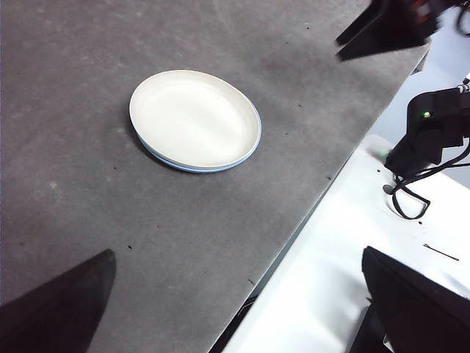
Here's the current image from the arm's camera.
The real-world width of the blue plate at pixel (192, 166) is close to 8.1 inches.
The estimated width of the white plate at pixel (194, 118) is 8.1 inches.
